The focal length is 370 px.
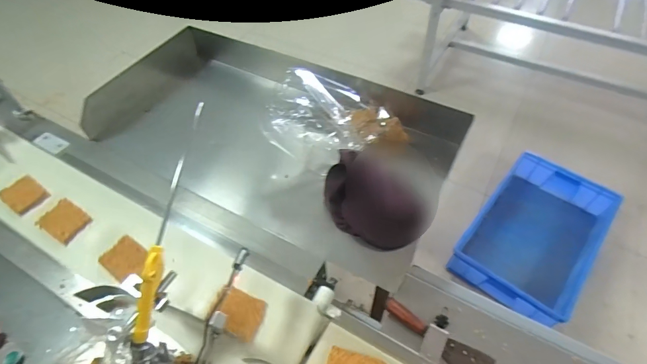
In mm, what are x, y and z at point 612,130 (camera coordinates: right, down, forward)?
(1400, -248, 1786)

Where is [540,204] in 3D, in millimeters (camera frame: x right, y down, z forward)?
(921, 97, 1564)

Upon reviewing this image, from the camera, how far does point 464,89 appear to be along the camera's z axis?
2.08 meters

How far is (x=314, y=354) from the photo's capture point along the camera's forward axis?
23.20 inches

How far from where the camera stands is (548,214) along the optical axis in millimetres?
1541

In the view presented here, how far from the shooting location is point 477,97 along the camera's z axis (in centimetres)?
205.9

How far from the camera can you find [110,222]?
2.437ft

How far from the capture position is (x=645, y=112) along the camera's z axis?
171.7cm

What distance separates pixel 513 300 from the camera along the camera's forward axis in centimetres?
122.7

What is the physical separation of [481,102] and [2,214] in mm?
2079

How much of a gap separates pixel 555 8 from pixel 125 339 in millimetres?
1992

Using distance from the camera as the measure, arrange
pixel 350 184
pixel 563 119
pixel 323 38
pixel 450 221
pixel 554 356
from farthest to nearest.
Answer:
pixel 323 38, pixel 563 119, pixel 450 221, pixel 350 184, pixel 554 356

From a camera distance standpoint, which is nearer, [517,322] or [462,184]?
[517,322]

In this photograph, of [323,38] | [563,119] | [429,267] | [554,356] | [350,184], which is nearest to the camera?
[554,356]

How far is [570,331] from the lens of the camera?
4.272 feet

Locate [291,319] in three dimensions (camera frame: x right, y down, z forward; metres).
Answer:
(-0.053, 0.228, 0.614)

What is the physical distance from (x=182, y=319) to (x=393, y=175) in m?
0.45

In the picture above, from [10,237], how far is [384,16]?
2110 mm

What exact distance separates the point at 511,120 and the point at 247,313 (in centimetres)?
188.8

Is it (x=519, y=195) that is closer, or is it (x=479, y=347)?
(x=479, y=347)

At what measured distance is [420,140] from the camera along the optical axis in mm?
846

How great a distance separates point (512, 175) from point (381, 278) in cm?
123.3
